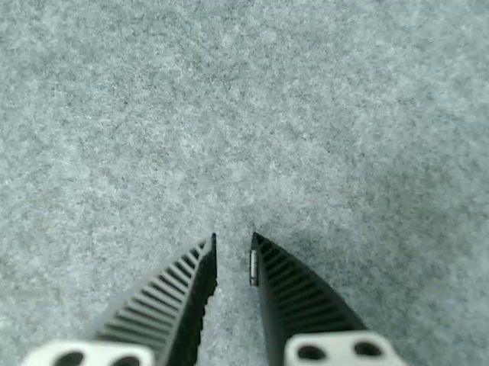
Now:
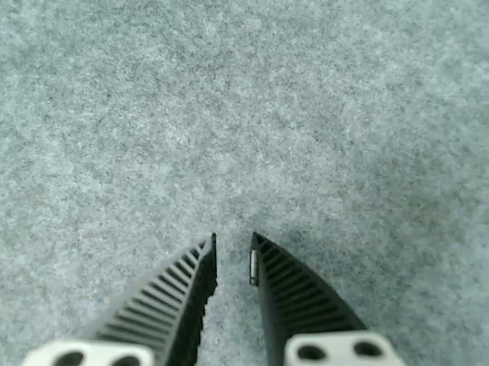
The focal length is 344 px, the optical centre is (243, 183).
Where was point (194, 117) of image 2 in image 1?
[209, 125]
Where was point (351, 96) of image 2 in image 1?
[363, 109]
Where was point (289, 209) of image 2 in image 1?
[300, 218]
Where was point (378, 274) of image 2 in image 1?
[386, 285]
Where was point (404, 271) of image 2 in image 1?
[412, 283]
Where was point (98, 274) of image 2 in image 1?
[111, 278]
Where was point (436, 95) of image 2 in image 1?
[447, 110]
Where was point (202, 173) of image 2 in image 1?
[215, 181]
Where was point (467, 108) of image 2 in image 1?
[476, 124]
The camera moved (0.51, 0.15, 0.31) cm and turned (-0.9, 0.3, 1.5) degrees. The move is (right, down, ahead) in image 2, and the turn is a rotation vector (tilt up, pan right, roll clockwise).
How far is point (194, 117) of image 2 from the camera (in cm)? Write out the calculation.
Match in image 1: (209, 125)
Lens distortion: small
With the camera's turn undone = (209, 125) rotated by (0.9, -0.3, -1.5) degrees = (206, 120)
Disparity in x = 206 - 194 = 12 px
Pixels from centre = 206 - 243 = -37 px
Depth = (focal length * move right - pixels from centre * move ahead) / disparity = (344 * 0.51 - (-37) * 0.31) / 12 = (175.44 - (-11.47)) / 12 = 186.91 / 12 = 15.6 cm
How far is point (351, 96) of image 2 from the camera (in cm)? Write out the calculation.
Match in image 1: (363, 109)
Lens distortion: small
With the camera's turn undone = (363, 109) rotated by (0.9, -0.3, -1.5) degrees = (359, 100)
Disparity in x = 359 - 351 = 8 px, too small to triangulate
Depth: about 16.6 cm
